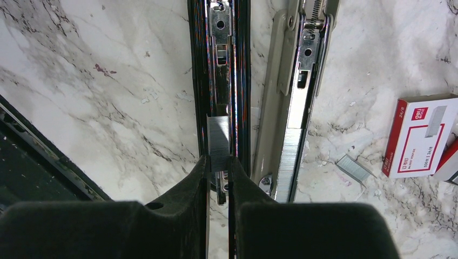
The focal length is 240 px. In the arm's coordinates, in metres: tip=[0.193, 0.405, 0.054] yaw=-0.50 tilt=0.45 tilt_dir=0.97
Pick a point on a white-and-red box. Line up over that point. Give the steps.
White-and-red box: pixel (425, 114)
Where the gripper would land: (221, 134)
Error right in the picture ≈ 0.151 m
Error up in the picture ≈ 0.016 m
Picture right, in the arm's axes = (cos(yaw), sin(yaw)) = (cos(-0.50), sin(-0.50)) = (0.878, -0.479)
Picture up, in the arm's axes = (-sin(yaw), cos(yaw)) = (0.479, 0.878)
Move = error right × picture right + error up × picture up = 0.151 × (0.878, -0.479) + 0.016 × (0.479, 0.878) = (0.140, -0.058) m
New position = tip + move = (0.193, 0.405) + (0.140, -0.058) = (0.333, 0.347) m
Length of the move = √(0.140² + (-0.058)²) = 0.152 m
Lined up before moving (within 0.02 m)? 0.152 ≥ 0.02, so no
